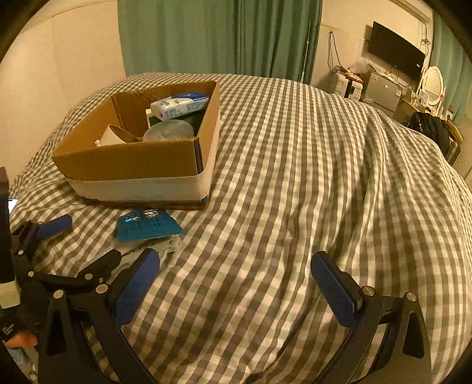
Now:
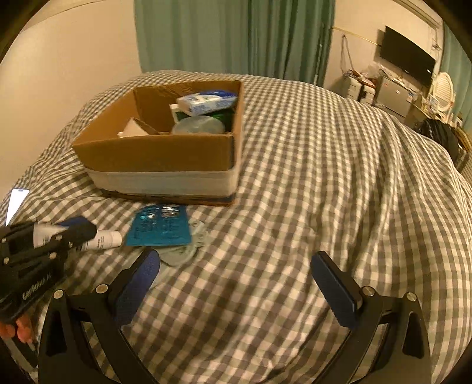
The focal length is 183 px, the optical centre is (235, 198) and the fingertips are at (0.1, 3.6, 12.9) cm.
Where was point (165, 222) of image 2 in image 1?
[146, 227]
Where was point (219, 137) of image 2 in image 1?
[184, 142]
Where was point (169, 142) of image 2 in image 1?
[139, 149]
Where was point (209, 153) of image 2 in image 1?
[176, 158]
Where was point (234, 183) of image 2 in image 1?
[207, 187]
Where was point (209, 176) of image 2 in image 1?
[180, 181]
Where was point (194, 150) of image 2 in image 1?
[160, 156]
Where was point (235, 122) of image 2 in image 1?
[203, 126]
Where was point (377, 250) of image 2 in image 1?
[359, 252]
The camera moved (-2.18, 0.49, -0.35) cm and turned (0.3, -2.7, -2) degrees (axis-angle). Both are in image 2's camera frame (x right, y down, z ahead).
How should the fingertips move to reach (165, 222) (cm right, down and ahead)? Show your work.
Same point in image 1: (146, 227)
Lens distortion: too large to triangulate
Depth by eye ≈ 18.7 cm
Right of the camera ≈ -7.6 cm
Down from the camera ≈ 2.6 cm
From the fingertips = (right, down, depth) - fingertips = (-7.6, 2.6, 18.7) - (0.1, 3.6, 12.9) = (-7.7, -1.0, 5.8) cm
Between the fingers? no
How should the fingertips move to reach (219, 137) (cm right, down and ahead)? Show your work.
Same point in image 1: (184, 142)
Lens distortion: too large to triangulate
Depth by eye ≈ 14.8 cm
Right of the camera ≈ -1.3 cm
Down from the camera ≈ -5.1 cm
From the fingertips = (right, down, depth) - fingertips = (-1.3, -5.1, 14.8) - (0.1, 3.6, 12.9) = (-1.4, -8.7, 1.9) cm
Between the fingers? no
